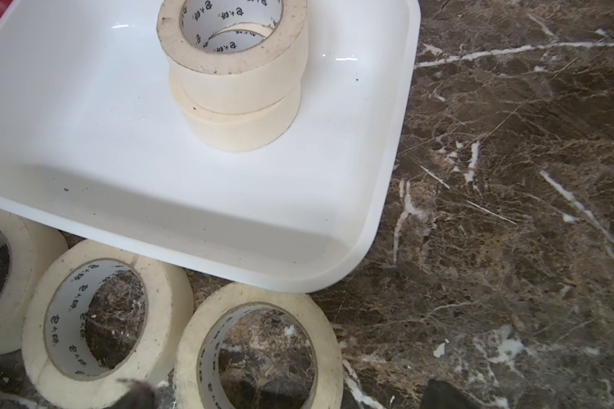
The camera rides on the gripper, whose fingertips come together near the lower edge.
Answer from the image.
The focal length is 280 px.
### Lateral offset direction of the box at x=68, y=120 relative to the TCP: left or right?
left

### how far do the fingers have to go forward to get to the box at x=68, y=120
Report lengths in inches. Number only.
9.9

